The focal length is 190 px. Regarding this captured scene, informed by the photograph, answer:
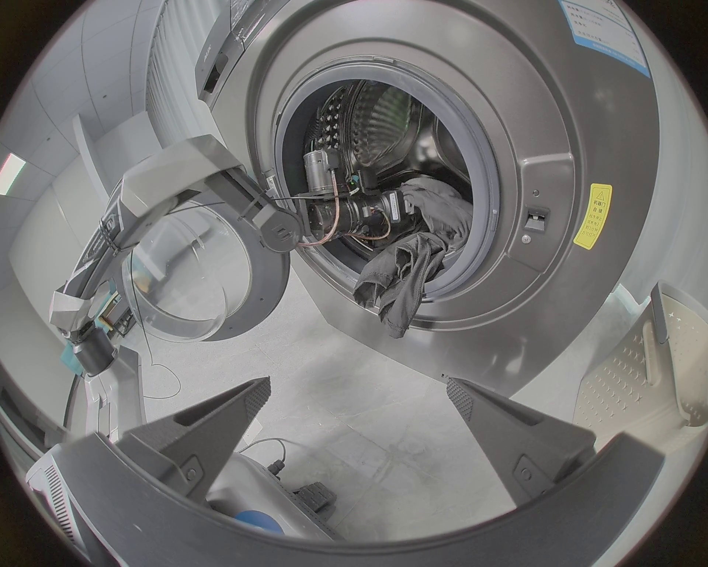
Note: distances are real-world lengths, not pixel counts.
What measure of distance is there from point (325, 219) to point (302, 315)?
623mm

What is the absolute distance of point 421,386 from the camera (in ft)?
1.52

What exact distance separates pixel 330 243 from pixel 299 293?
610mm

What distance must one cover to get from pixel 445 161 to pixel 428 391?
563 millimetres

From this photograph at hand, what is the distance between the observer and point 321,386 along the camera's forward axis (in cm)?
54.6

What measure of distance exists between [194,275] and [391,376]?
55.7cm

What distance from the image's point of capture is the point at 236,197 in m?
0.20

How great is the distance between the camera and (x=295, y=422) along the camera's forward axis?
1.558ft

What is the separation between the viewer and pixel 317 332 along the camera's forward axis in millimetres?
709

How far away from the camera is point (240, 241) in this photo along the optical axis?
0.33m

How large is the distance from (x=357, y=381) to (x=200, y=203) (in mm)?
579

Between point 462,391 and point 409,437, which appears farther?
point 409,437

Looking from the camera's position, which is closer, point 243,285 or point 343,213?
point 343,213

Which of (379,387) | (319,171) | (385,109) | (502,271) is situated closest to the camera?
(502,271)

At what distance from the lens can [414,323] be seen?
1.119ft

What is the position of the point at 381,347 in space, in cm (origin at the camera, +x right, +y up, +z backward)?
(7.8, -18.3, -53.1)

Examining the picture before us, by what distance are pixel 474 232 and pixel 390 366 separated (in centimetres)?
47.4

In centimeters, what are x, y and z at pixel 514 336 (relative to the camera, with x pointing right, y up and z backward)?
(21.4, -7.1, -20.4)

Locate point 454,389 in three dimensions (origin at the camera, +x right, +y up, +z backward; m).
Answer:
(0.053, -0.057, -0.087)

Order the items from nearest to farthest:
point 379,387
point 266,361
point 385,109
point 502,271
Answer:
point 502,271 → point 385,109 → point 379,387 → point 266,361

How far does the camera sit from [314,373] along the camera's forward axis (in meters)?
0.58

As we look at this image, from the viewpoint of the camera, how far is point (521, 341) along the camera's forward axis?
200 mm

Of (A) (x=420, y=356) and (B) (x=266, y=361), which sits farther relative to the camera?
(B) (x=266, y=361)
